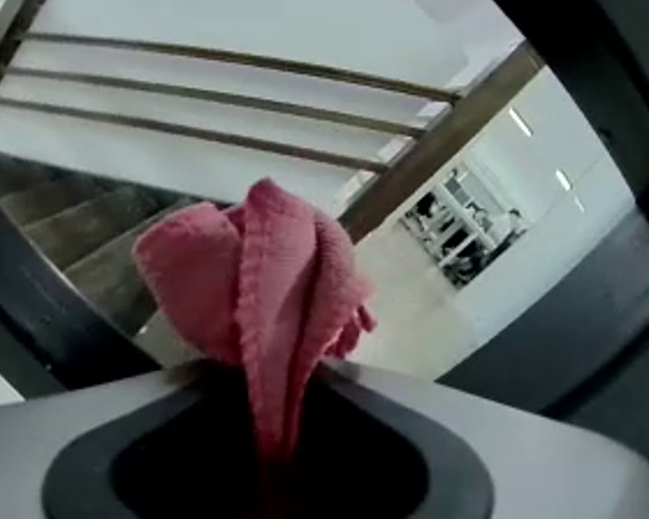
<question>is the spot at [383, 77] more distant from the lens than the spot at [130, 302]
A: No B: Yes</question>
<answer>B</answer>
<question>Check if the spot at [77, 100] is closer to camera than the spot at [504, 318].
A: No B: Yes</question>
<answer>B</answer>
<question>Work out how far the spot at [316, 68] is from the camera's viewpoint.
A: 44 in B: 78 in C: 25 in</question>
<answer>A</answer>
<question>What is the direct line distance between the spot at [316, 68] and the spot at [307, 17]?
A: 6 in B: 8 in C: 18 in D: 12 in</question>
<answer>B</answer>
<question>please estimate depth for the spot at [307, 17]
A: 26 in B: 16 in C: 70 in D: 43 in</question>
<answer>D</answer>
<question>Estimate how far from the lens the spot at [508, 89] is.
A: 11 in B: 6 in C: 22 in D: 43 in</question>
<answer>D</answer>
